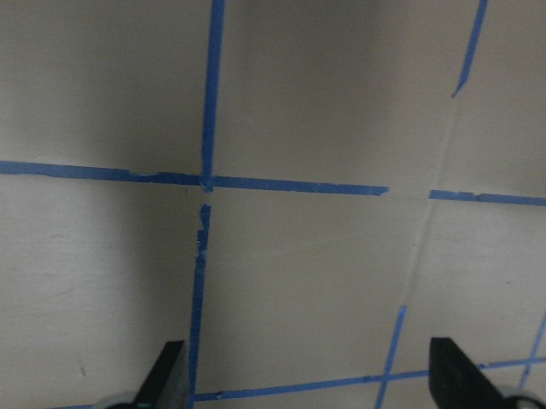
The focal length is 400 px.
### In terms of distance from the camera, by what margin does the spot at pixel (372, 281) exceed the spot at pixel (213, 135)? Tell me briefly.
I'd say 7.0 cm.

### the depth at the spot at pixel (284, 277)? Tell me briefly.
That's 41.4 cm.

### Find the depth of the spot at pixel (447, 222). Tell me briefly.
42.7 cm.

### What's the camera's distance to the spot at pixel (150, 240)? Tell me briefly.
Maybe 38.0 cm.

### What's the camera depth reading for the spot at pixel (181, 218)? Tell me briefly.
Somewhere near 37.9 cm.

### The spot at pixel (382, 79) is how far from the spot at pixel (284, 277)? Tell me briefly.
That's roughly 21.9 cm.

